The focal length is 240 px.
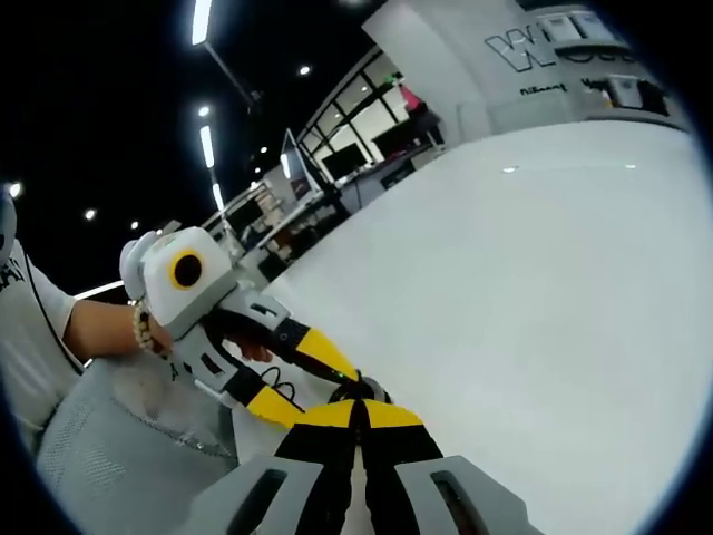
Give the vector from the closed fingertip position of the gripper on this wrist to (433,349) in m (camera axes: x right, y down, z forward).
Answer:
(0.048, -0.016, 0.031)

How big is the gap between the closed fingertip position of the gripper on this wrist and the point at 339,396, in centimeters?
2.3

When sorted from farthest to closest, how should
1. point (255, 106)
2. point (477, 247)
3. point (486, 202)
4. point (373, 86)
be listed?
1. point (373, 86)
2. point (255, 106)
3. point (486, 202)
4. point (477, 247)

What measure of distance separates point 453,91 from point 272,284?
7.147 feet

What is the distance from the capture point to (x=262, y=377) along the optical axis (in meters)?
0.250

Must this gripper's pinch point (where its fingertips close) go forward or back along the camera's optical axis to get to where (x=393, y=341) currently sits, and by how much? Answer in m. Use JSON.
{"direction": "forward", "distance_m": 0.060}

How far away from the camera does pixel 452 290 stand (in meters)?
0.194

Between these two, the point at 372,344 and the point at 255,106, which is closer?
the point at 372,344

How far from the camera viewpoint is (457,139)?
182.1 centimetres

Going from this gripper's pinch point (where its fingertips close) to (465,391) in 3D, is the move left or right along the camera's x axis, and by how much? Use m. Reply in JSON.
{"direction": "right", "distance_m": 0.057}

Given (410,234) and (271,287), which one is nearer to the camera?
(410,234)

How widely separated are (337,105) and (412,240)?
436.7 centimetres

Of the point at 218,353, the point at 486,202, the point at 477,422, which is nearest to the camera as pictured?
the point at 477,422

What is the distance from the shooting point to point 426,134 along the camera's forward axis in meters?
2.026

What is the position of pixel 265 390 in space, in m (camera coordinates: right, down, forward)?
(-0.056, 0.064, 0.123)

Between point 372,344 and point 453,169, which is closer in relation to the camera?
point 372,344

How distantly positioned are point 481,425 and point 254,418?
20.6cm

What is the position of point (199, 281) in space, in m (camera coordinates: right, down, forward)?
(-0.114, -0.002, 0.141)

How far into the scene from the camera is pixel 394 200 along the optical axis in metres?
0.588

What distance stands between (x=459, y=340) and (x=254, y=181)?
5974mm

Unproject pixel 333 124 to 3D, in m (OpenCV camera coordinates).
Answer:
(-0.494, -3.052, 3.730)

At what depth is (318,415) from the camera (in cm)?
8.2

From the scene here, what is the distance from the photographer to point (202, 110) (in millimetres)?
1468

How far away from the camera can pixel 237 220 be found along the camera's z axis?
130.82 inches

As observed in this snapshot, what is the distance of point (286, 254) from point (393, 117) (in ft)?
9.788

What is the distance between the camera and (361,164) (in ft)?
8.629

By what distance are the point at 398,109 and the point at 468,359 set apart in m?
3.678
